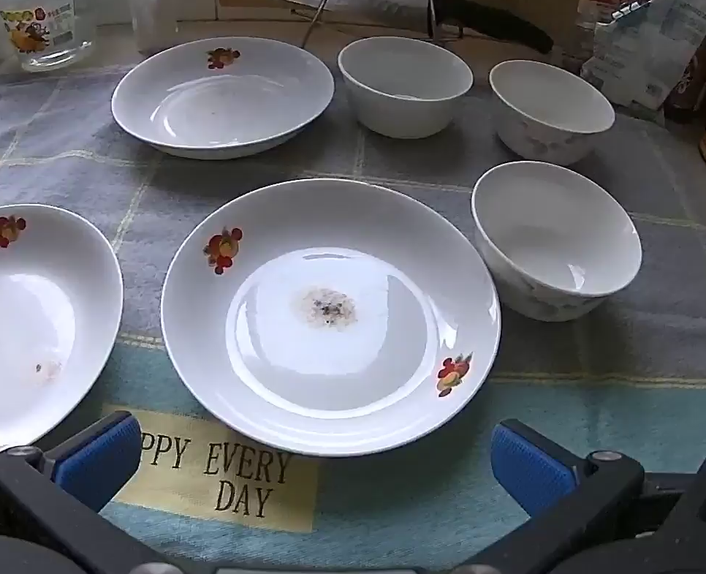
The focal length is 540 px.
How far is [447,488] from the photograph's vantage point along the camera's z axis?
263 mm

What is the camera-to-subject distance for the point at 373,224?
0.35 metres

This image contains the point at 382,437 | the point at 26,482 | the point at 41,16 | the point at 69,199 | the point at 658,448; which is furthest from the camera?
the point at 41,16

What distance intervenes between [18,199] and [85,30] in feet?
0.86

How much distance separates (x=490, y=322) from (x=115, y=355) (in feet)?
0.69

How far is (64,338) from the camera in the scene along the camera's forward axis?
285 mm

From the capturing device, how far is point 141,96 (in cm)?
42.7

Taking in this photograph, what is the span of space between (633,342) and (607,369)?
34 mm

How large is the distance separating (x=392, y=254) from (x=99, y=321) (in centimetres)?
18.1

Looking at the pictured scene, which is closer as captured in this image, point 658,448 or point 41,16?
point 658,448

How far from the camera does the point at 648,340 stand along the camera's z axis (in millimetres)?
337

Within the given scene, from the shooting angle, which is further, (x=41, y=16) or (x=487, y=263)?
(x=41, y=16)

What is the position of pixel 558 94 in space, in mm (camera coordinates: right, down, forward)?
(191, -176, 458)

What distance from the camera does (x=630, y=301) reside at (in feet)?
1.17

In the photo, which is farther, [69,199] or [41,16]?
[41,16]

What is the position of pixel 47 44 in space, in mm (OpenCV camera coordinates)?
(-317, -259, 472)

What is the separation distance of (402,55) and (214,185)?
0.21m

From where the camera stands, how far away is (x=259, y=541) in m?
0.23

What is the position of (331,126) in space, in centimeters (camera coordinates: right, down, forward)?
(-1.7, -13.4, 44.5)

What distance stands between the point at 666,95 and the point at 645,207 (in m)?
0.18

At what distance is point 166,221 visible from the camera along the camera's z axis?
361 mm

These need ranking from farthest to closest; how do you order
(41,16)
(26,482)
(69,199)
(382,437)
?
1. (41,16)
2. (69,199)
3. (382,437)
4. (26,482)

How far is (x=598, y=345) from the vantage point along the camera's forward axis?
329mm
